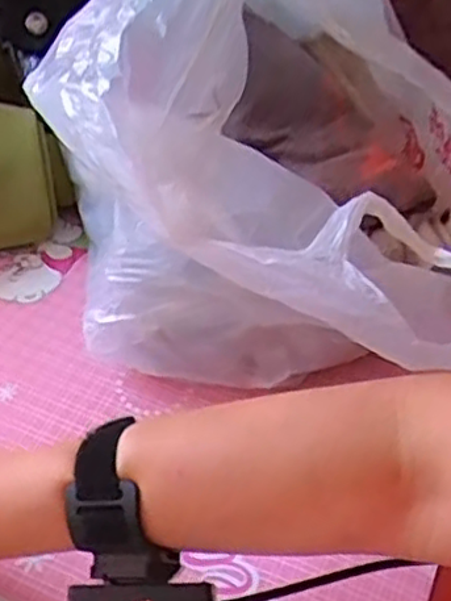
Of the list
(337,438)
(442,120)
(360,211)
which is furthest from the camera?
(442,120)

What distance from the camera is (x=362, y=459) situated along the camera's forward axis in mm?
319

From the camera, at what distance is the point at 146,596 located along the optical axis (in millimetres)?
363

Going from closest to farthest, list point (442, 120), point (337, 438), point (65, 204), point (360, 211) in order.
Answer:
point (337, 438) → point (360, 211) → point (442, 120) → point (65, 204)

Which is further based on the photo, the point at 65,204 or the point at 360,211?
the point at 65,204

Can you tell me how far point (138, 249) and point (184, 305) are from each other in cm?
4.5

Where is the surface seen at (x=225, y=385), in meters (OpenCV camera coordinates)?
(0.000, 0.059, 0.543)

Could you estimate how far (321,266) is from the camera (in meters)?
0.45

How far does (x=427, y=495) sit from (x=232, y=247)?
190mm

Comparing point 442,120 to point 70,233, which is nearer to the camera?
point 442,120

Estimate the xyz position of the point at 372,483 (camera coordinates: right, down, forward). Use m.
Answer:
(0.061, 0.075, 0.320)

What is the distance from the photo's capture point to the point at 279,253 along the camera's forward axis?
0.45 meters

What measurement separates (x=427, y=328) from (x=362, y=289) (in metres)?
0.09

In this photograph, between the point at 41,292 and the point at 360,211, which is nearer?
the point at 360,211

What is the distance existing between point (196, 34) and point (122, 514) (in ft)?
0.92

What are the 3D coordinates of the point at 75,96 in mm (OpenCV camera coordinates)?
(-91, -121, 498)

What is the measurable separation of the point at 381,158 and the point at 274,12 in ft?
0.46

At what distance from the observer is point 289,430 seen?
1.090 ft

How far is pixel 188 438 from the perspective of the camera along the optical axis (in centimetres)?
35.0

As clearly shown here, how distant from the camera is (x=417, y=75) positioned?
0.56 meters

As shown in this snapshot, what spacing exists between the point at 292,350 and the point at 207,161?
0.13 metres

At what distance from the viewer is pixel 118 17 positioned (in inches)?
18.77

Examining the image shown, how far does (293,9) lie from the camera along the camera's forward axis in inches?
23.78
